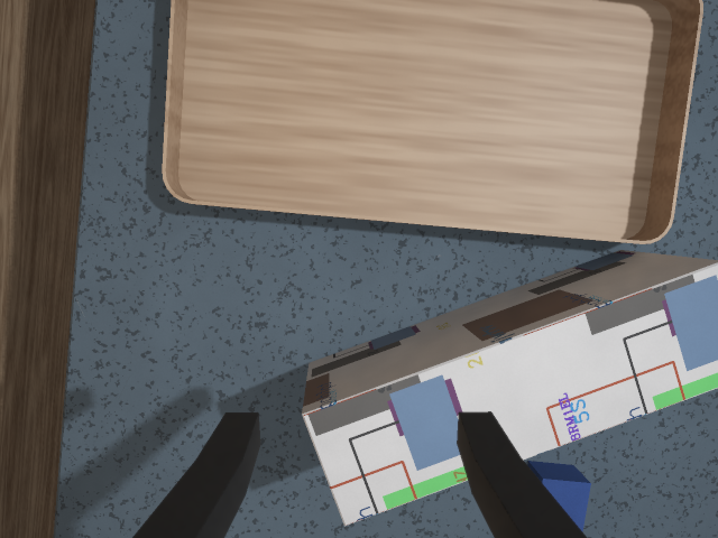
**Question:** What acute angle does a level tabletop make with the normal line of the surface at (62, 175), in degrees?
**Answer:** 0 degrees

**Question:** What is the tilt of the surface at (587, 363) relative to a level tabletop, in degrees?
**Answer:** 0 degrees

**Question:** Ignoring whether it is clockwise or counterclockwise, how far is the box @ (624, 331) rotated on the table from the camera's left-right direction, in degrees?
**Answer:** 20 degrees

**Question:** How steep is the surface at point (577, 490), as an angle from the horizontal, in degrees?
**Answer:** 0 degrees

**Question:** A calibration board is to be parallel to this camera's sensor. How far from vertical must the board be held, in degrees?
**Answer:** 84 degrees

